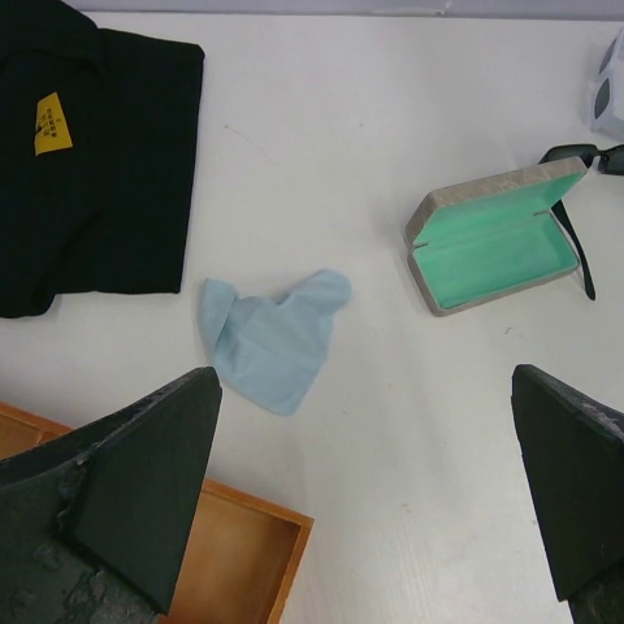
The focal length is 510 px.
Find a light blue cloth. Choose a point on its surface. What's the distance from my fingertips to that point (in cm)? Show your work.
Where the fingertips would meet: pixel (362, 376), depth ≈ 14.9 cm
Light blue cloth: pixel (265, 345), depth ≈ 38.8 cm
Ahead = object depth - fingertip depth = 38.8 - 14.9 = 23.9 cm
Right of the fingertips ≈ -7.8 cm
Down from the fingertips ≈ 0.7 cm
Distance = sqrt(ahead^2 + right^2 + down^2) = sqrt(23.9^2 + (-7.8)^2 + 0.7^2) = 25.2 cm
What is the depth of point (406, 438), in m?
0.394
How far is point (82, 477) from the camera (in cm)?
7.8
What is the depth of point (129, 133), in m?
0.425
